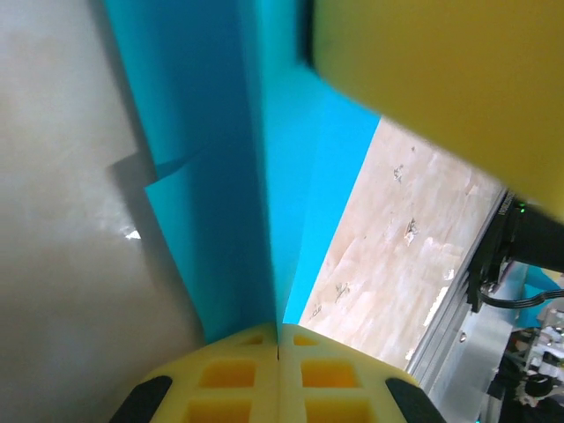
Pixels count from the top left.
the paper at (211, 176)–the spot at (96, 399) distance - 0.05 m
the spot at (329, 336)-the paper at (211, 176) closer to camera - the paper at (211, 176)
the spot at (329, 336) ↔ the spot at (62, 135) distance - 0.11 m
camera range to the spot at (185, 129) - 0.06 m
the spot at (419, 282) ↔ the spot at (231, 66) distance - 0.18 m
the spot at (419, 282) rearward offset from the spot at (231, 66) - 0.15 m
